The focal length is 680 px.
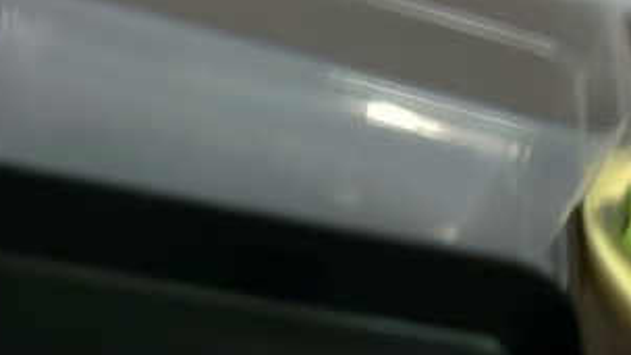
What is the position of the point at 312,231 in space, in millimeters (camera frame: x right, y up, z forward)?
(0, -21, 258)

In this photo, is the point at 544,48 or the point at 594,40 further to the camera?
the point at 544,48

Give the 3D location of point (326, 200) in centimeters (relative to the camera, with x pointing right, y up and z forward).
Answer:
(0.6, -1.0, 27.9)

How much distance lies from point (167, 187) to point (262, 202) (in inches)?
1.49

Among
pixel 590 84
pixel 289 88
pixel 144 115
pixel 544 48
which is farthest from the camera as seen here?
pixel 544 48

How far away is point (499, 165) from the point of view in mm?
232

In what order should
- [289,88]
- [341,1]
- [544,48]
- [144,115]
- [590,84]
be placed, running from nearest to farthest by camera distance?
[289,88] < [144,115] < [590,84] < [544,48] < [341,1]

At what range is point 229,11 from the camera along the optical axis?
37.6cm

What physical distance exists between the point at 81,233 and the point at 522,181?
0.542 ft

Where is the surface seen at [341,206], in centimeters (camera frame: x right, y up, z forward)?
(1.1, -1.2, 27.9)

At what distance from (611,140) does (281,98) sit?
115 millimetres

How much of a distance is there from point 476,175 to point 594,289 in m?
0.101

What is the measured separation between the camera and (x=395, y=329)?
268 millimetres

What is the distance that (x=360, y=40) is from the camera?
0.360 m

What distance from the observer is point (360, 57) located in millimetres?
368

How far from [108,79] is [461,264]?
0.472 ft

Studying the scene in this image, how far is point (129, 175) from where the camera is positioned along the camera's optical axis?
0.285m

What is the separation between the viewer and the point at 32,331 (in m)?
0.256

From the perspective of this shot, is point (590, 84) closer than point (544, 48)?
Yes

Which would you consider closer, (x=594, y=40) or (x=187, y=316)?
(x=187, y=316)

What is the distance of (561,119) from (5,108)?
0.240 m

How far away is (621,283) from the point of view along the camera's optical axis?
282mm

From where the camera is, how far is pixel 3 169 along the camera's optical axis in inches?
10.31
